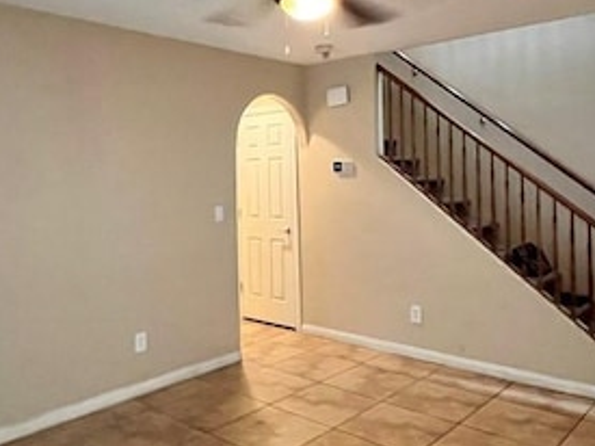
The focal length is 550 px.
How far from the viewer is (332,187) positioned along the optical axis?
4.91 meters

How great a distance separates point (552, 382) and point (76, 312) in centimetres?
316

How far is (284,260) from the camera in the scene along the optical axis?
17.8 feet

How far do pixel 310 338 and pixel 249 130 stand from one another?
2.15 m

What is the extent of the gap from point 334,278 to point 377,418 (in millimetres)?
1701

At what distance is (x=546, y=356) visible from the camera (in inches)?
155

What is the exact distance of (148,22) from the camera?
3420 millimetres

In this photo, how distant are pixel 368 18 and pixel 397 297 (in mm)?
2536

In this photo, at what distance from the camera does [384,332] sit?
474cm

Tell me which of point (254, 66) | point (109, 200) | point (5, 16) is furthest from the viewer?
point (254, 66)

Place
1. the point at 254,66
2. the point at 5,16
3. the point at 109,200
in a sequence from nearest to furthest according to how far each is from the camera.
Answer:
the point at 5,16 < the point at 109,200 < the point at 254,66

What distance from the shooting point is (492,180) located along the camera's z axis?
470cm

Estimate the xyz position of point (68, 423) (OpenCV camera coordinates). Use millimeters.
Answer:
(-1400, 1189, 3423)

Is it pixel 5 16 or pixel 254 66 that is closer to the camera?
pixel 5 16

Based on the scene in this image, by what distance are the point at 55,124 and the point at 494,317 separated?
3273 millimetres

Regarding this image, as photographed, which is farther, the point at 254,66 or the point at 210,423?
the point at 254,66

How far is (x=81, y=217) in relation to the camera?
11.3 ft

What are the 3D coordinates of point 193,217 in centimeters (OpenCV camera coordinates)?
(-79, -6, 413)

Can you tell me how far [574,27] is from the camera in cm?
446

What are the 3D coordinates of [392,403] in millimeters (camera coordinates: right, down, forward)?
(595, 1124, 3683)

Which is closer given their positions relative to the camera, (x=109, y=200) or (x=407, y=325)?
(x=109, y=200)

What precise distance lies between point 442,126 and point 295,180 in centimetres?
145

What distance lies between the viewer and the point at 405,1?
3125mm
